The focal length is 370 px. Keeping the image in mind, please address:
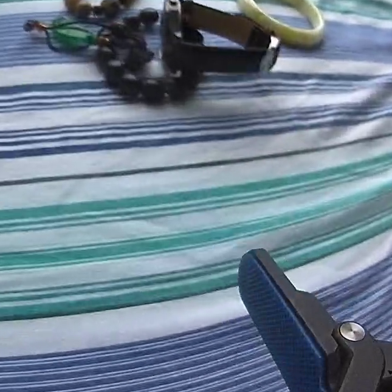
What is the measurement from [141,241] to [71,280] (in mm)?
34

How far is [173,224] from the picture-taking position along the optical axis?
0.166 metres

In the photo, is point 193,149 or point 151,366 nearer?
point 151,366

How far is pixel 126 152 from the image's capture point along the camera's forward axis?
0.175m

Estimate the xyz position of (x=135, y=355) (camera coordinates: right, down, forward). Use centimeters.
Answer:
(-2.0, 6.2, 13.6)

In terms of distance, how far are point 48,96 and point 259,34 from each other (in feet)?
0.411

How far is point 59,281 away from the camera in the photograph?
0.139 metres

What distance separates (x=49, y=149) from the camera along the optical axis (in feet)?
0.536

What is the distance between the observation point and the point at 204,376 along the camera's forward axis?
0.459ft

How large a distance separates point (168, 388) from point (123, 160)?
103mm

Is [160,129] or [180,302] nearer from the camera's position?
[180,302]

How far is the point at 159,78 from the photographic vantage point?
0.195 meters

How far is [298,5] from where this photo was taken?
28.6cm

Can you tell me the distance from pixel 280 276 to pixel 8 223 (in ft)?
0.357

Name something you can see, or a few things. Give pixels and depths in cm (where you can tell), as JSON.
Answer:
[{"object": "pale green bangle", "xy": [282, 13]}, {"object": "small green pendant", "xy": [69, 34], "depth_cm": 19.4}, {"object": "black watch", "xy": [219, 42]}]

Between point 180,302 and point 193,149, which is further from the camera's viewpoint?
point 193,149

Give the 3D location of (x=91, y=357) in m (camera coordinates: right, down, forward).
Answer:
(-0.036, 0.062, 0.130)

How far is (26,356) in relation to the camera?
12.2cm
